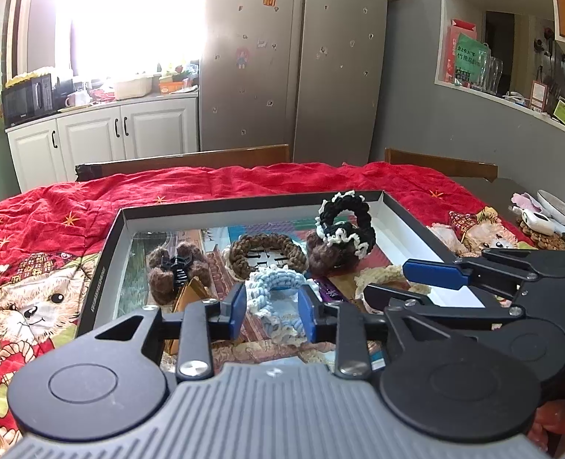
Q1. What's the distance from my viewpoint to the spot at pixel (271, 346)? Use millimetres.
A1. 184mm from the camera.

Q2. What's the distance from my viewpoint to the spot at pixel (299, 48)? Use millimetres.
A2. 1049mm from the camera.

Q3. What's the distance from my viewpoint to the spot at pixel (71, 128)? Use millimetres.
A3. 1183mm from the camera.

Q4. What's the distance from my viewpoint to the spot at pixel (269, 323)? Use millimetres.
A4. 174mm from the camera.

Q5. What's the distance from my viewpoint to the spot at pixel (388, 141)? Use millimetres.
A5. 1373mm from the camera.

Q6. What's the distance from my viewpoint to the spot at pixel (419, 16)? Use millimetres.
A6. 913mm from the camera.

